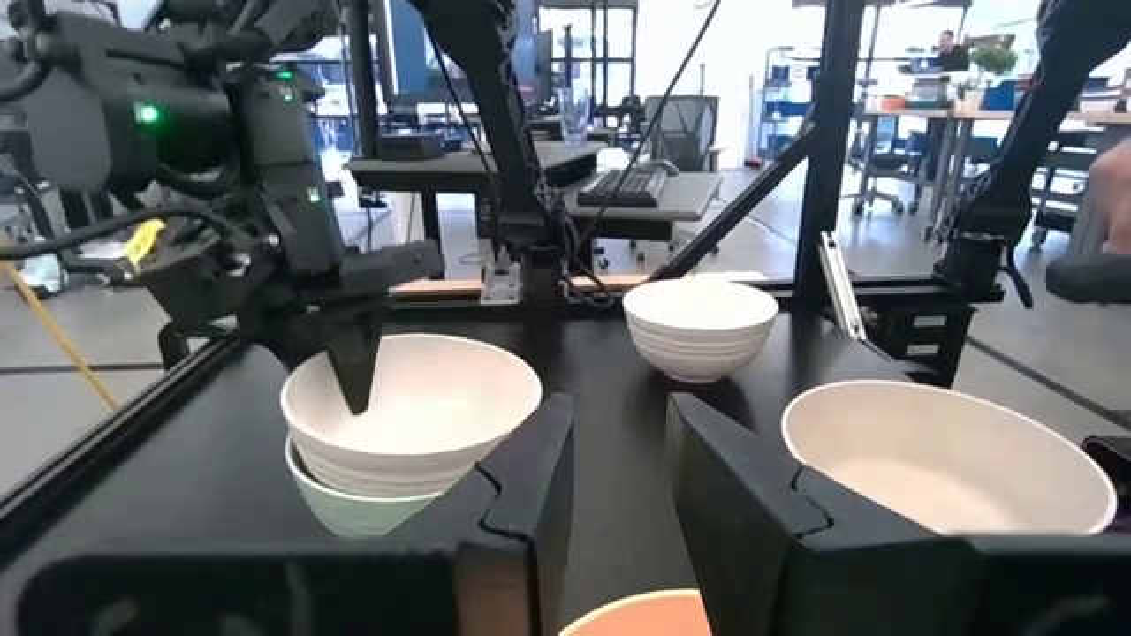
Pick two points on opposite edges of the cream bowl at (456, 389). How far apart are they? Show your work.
Actual size ~ 14.7 cm
Edge pixels: (297, 447), (538, 377)
Size in the image = sqrt((538 - 297)**2 + (447 - 377)**2) = 251 px
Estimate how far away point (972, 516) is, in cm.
36.6
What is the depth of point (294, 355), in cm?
34.8
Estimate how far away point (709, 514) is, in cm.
8.2
